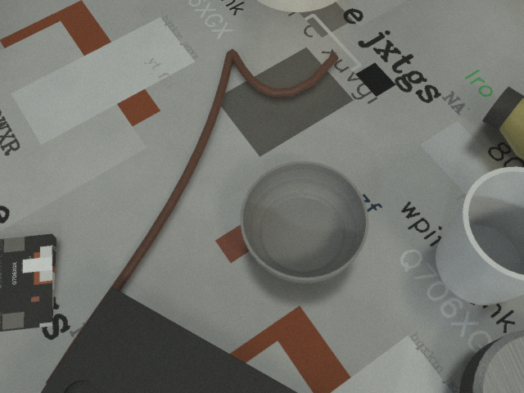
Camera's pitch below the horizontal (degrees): 66
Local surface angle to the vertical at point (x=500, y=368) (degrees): 90
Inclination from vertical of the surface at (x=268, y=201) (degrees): 37
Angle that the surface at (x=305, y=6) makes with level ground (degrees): 89
